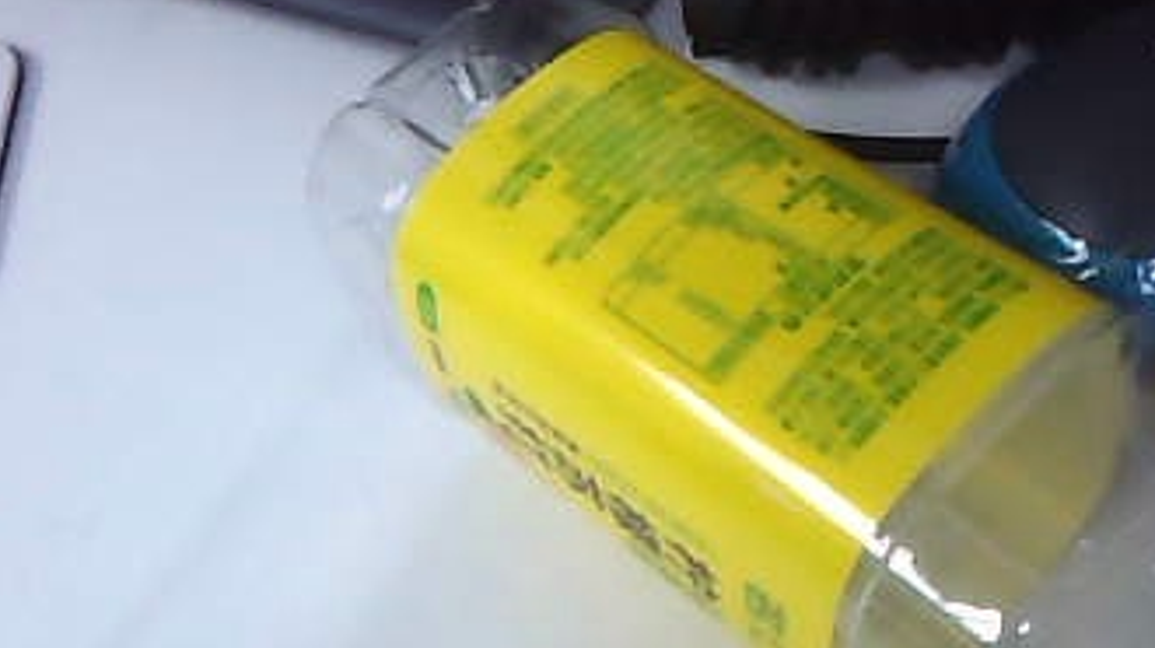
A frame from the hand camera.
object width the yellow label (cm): 5.7
